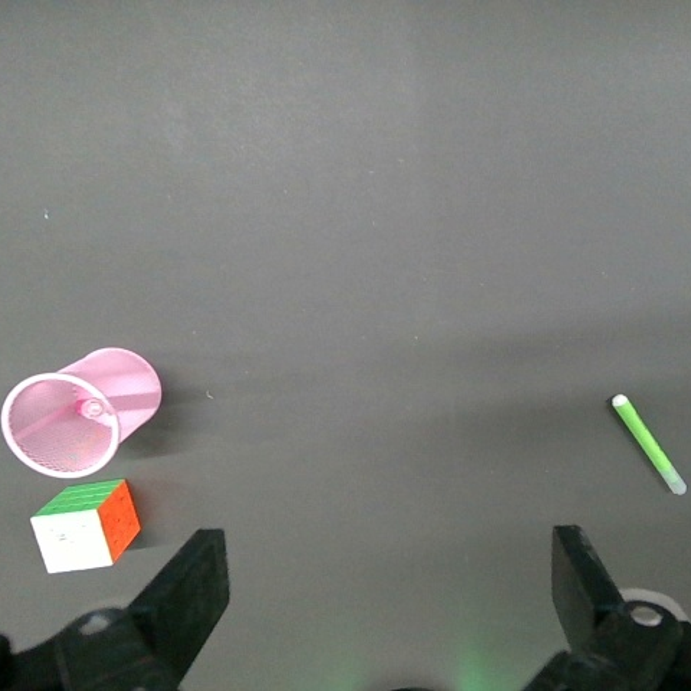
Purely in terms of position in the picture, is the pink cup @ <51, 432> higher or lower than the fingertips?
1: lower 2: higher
2
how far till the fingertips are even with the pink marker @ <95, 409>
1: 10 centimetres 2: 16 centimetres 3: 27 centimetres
3
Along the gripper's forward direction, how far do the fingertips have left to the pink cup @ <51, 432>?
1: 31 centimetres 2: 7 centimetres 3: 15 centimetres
1
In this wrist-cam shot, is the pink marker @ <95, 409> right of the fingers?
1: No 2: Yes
1
